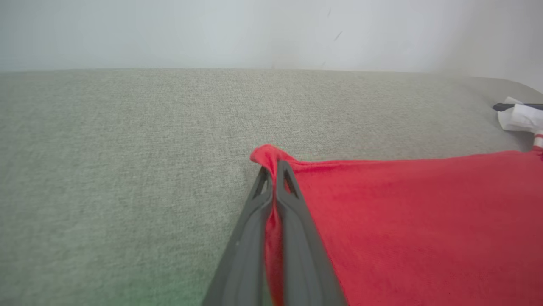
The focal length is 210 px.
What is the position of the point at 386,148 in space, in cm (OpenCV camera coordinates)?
(9.2, -1.1, 16.1)

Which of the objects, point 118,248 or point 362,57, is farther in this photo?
point 362,57

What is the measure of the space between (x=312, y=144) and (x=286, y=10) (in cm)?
28.7

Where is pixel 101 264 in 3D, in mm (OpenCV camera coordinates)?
(-69, 42, 81)

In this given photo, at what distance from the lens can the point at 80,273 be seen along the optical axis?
0.077m

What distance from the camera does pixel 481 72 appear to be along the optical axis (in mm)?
554

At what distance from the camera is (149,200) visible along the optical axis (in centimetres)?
10.2

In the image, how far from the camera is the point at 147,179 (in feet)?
0.360

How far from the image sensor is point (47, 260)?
0.256ft

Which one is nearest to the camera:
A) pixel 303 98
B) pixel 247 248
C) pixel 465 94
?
pixel 247 248

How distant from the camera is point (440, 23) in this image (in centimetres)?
40.8

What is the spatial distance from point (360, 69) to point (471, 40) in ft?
0.989

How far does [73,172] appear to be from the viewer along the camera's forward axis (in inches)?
4.16

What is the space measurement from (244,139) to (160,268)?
0.287 ft

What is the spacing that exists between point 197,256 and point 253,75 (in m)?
0.189

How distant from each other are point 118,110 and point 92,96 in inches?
1.33

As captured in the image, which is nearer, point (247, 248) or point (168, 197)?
point (247, 248)

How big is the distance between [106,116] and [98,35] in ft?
0.776

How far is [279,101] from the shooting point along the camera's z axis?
0.185 metres

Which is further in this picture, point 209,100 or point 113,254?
point 209,100

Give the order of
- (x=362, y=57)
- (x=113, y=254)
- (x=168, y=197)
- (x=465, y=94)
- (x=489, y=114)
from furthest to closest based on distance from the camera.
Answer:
(x=362, y=57)
(x=465, y=94)
(x=489, y=114)
(x=168, y=197)
(x=113, y=254)

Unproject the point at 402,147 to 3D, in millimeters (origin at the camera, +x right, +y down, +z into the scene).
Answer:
(108, -12, 166)

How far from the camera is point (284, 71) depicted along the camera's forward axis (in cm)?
24.0
